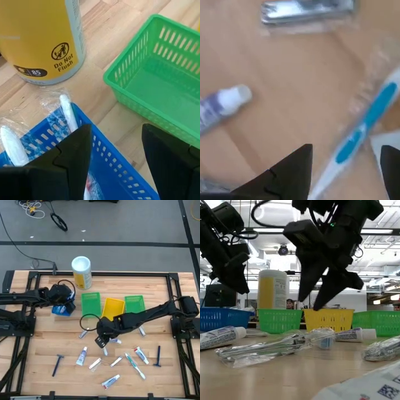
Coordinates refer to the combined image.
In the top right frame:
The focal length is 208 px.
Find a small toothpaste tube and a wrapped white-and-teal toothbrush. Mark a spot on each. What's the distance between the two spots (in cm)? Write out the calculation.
Small toothpaste tube: pixel (211, 110), depth: about 18.6 cm
Wrapped white-and-teal toothbrush: pixel (366, 125), depth: about 15.6 cm
Offset in the image plane: about 13.5 cm
Depth offset = 18.6 - 15.6 = 3.0 cm
Total distance = sqrt(offset in the image plane^2 + depth offset^2) = sqrt(13.5^2 + 3.0^2) = 13.8 cm
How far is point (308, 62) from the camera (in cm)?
17.2
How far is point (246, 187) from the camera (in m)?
0.06
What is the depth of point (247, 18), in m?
0.19
